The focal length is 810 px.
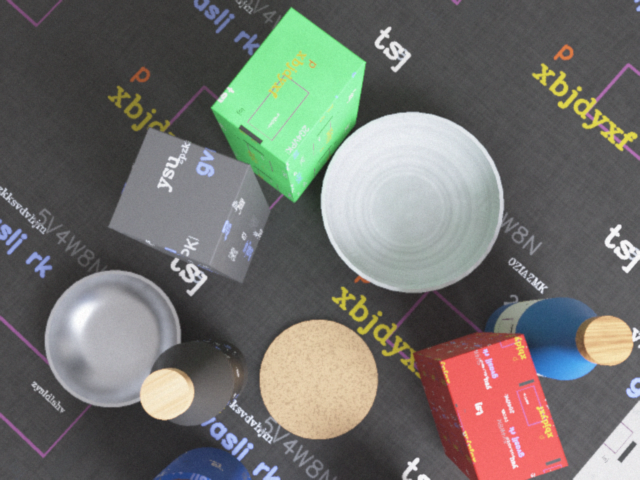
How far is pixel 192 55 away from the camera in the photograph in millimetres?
753

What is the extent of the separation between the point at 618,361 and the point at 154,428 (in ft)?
1.341

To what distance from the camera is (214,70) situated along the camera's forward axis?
2.465 ft

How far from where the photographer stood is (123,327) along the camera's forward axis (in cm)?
72.2

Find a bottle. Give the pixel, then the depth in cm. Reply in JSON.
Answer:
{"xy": [194, 381], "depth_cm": 52.1}

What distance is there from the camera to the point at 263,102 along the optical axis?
0.565m

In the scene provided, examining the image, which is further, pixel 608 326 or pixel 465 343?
pixel 465 343

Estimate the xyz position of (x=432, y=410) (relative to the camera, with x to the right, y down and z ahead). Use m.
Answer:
(0.098, 0.149, 0.705)

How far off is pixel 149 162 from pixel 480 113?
347mm

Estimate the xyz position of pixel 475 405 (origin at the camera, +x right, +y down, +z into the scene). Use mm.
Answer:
(107, 113, 553)

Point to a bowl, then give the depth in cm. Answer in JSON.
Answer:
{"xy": [412, 202], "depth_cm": 73.4}

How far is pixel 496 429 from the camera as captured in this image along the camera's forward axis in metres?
0.551

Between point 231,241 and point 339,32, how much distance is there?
28.1 centimetres

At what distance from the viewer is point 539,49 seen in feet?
2.470

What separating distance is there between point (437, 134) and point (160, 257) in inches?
10.73

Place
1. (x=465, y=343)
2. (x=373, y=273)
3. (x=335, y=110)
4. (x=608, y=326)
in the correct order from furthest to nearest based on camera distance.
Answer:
(x=373, y=273) → (x=465, y=343) → (x=335, y=110) → (x=608, y=326)

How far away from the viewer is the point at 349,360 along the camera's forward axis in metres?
0.718

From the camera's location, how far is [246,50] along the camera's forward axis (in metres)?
0.753
